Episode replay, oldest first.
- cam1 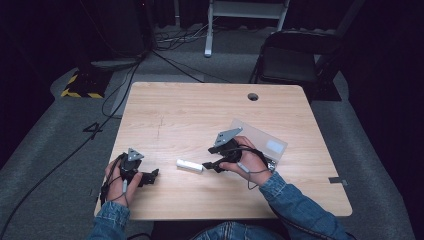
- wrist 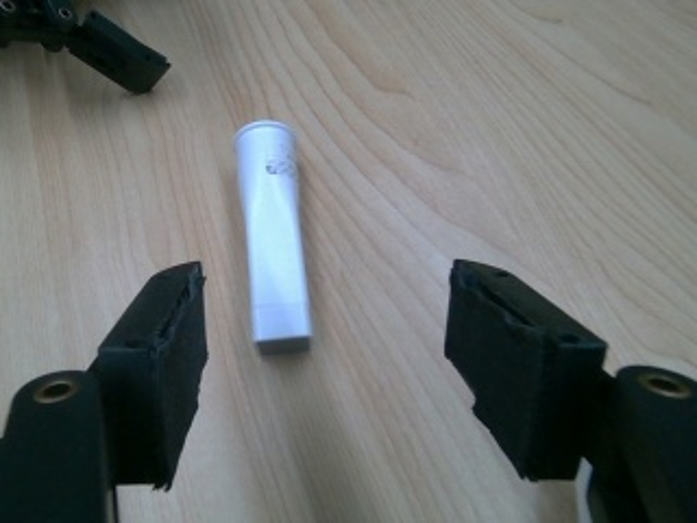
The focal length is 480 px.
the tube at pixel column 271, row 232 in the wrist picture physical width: 1.9 cm
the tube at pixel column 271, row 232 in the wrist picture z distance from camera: 16.8 cm
